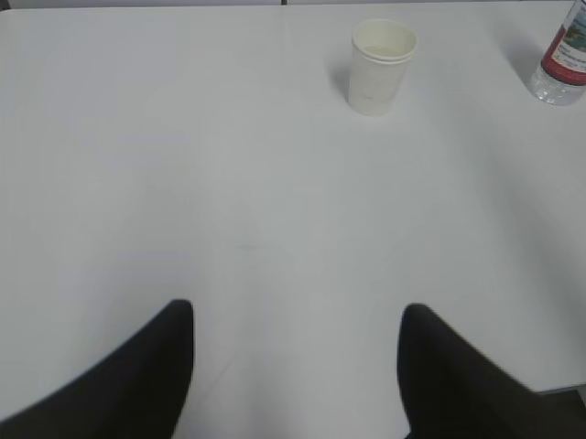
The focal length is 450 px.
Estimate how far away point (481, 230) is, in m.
0.439
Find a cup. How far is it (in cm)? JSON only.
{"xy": [383, 43], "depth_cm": 51.3}
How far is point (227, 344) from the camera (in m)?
0.358
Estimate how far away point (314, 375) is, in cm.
34.6
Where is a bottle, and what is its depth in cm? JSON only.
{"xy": [558, 80], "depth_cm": 53.6}
